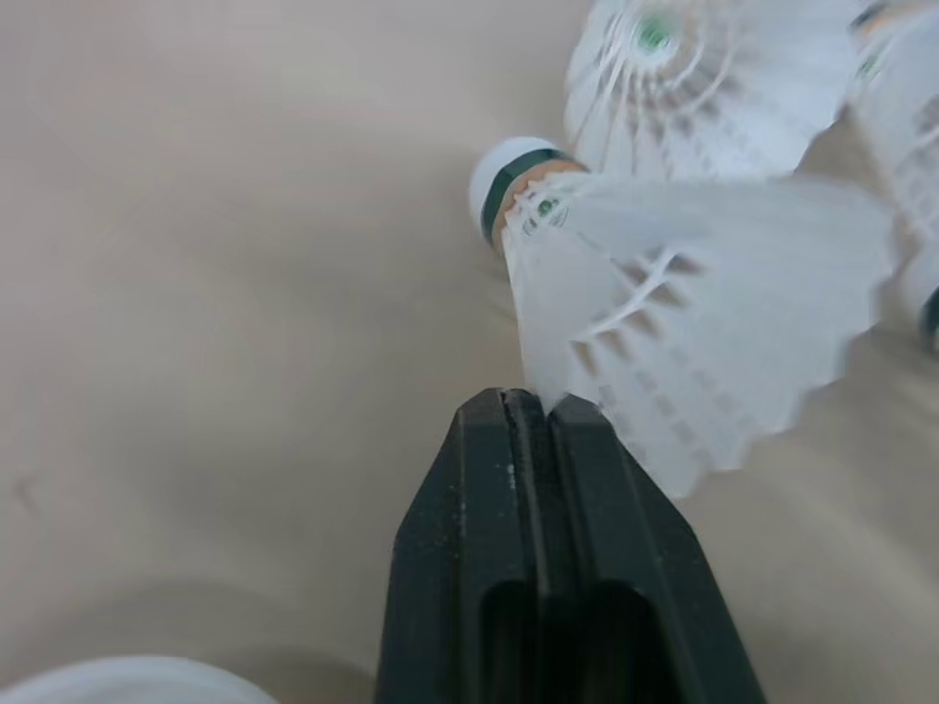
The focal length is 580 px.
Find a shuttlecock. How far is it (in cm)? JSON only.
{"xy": [690, 88], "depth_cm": 15.3}
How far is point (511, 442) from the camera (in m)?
0.075
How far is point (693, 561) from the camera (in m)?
0.061
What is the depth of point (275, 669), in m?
0.085
